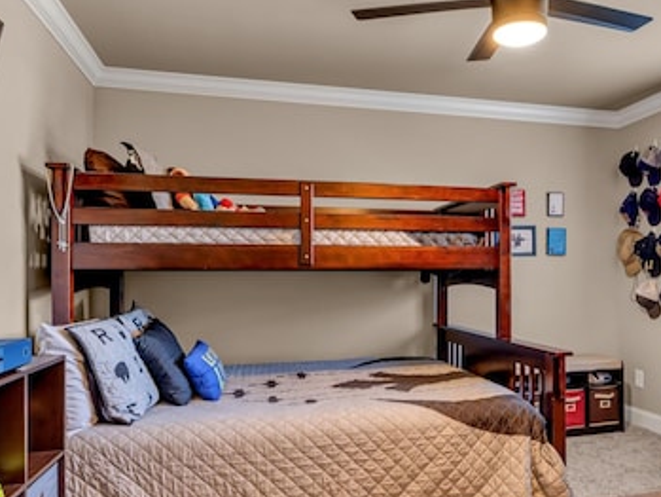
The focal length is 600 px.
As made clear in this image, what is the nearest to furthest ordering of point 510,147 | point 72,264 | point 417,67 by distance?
point 72,264 → point 417,67 → point 510,147

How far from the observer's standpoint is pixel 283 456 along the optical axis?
89.2 inches

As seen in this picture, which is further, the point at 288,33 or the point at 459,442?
the point at 288,33

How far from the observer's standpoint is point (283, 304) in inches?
160

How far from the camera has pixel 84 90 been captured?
150 inches

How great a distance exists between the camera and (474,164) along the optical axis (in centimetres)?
438

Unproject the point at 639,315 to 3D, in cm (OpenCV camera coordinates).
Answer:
(229, 49, 416)

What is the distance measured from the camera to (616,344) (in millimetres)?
4401

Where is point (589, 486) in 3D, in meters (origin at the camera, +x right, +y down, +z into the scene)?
(1.38, 1.26, 2.94)

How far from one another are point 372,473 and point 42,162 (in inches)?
82.2

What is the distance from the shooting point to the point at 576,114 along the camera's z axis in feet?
14.7

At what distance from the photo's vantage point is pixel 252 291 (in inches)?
159

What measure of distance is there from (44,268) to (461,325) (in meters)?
2.62

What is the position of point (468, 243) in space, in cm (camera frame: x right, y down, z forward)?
(75, -2, 319)

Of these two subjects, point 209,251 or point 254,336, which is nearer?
point 209,251

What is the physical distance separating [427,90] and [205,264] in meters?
2.11

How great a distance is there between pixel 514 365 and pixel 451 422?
594 millimetres

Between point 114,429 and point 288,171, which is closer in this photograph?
point 114,429

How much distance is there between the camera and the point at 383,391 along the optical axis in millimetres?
2775

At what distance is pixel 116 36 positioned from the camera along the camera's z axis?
137 inches

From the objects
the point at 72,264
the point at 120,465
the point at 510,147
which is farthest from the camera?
the point at 510,147

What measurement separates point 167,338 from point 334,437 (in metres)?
1.14

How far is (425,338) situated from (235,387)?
5.28ft
